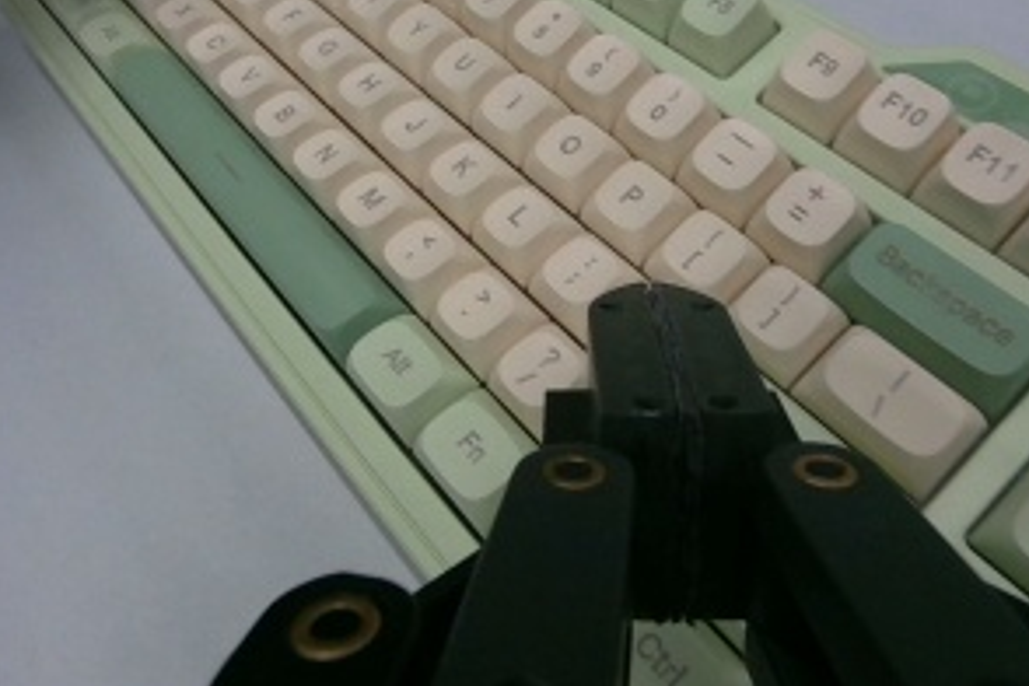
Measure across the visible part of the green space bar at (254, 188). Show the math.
Real size ≈ 1.7 cm
Edge pixels: (221, 219), (275, 170)
Size in the image = √((275 − 221)² + (219 − 170)²) = 73 px
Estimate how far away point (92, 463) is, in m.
0.17
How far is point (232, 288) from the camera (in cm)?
16.6
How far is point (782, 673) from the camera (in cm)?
6.5
